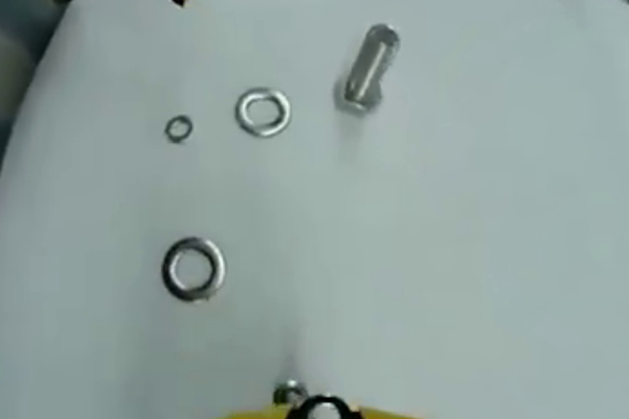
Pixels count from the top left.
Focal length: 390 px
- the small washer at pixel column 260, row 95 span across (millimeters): 34
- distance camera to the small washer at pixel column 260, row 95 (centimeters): 23.7
